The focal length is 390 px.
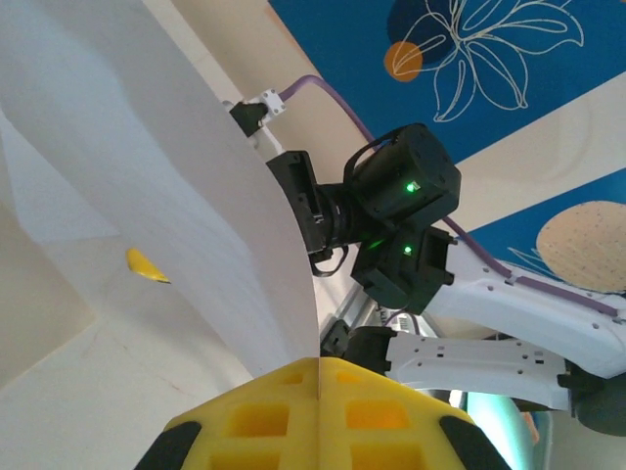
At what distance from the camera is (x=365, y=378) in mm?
79

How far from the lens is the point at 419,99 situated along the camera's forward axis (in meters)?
0.633

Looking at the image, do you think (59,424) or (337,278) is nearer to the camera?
(59,424)

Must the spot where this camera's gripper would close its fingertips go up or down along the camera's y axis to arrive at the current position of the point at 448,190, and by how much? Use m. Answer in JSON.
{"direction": "up", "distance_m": 0.068}

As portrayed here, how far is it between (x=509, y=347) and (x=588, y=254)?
1.045 ft

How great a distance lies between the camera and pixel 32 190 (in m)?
0.433

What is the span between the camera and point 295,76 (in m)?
0.712

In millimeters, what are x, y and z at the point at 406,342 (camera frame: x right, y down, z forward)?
(119, 138, 494)

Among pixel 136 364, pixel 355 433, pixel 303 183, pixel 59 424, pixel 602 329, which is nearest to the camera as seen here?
pixel 355 433

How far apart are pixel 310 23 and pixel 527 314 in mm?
566

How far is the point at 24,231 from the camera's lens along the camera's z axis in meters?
0.413

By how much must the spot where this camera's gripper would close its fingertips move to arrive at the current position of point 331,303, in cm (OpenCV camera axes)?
(2.9, 8.5, 58.2)

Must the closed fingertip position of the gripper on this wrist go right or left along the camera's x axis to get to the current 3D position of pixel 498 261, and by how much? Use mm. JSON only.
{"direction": "right", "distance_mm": 171}

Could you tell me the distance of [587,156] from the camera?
56.4 centimetres

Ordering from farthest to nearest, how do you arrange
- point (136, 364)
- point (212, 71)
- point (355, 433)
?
point (212, 71) > point (136, 364) > point (355, 433)

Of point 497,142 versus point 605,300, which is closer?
point 605,300

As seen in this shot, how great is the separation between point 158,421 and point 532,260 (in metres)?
0.641

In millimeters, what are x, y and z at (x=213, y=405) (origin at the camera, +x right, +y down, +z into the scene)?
(-18, 31, 69)

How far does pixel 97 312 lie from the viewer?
432 millimetres

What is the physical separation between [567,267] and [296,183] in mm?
625

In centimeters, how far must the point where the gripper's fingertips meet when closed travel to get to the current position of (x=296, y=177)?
15.9

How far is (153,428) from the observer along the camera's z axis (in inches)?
16.74

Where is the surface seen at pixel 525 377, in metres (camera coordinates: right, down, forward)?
(0.227, 0.153, 0.408)

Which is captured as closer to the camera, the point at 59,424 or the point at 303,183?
the point at 303,183

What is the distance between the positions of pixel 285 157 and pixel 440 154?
143mm

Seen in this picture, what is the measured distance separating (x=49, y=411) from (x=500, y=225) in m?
0.690

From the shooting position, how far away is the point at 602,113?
20.82 inches
